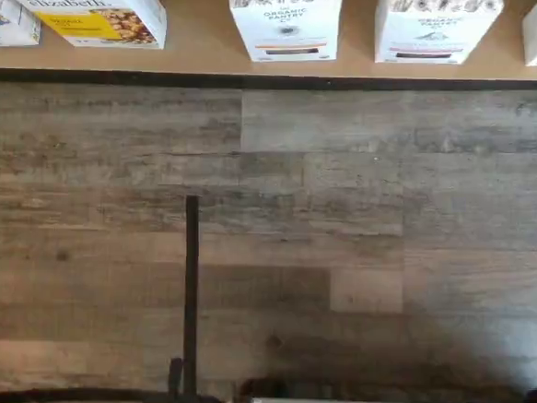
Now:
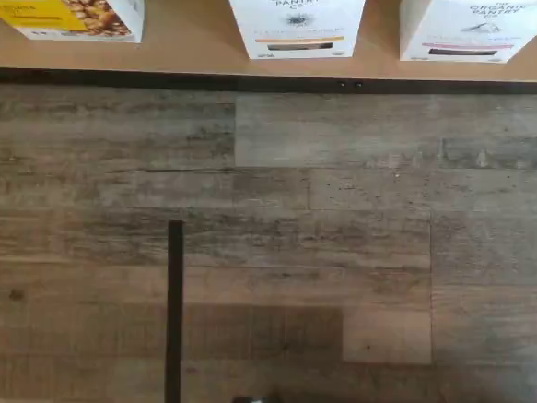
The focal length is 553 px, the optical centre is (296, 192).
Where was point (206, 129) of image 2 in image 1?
[217, 120]
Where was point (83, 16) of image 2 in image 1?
[119, 27]
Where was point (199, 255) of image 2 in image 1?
[211, 224]
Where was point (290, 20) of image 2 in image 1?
[282, 31]
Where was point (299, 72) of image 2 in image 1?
[293, 72]
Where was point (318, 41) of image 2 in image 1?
[305, 47]
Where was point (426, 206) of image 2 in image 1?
[399, 183]
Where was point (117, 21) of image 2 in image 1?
[145, 32]
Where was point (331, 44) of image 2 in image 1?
[316, 49]
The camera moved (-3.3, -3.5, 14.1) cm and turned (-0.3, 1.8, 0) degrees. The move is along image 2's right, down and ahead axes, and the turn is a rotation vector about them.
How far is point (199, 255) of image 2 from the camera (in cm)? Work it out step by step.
Same point in image 1: (211, 224)
Lens distortion: small
Without the rotation = (211, 224) rotated by (0.3, -1.8, 0) degrees = (193, 221)
Disparity in y = 221 − 255 = -34 px
Pixels from centre = 221 − 192 = 29 px
Depth = (focal length × move down − pixels from centre × move ahead) / disparity = (553 × (-3.5) − 29 × 14.1) / (-34) = (-1935.5 − 408.9) / (-34) = -2344.4 / (-34) = 69.0 cm
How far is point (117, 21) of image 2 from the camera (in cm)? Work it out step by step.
Same point in image 1: (145, 32)
Lens distortion: small
Without the rotation = (145, 32) rotated by (0.3, -1.8, 0) degrees = (126, 27)
Disparity in x = 126 − 117 = 9 px, too small to triangulate
Estimated depth ≈ 58.2 cm
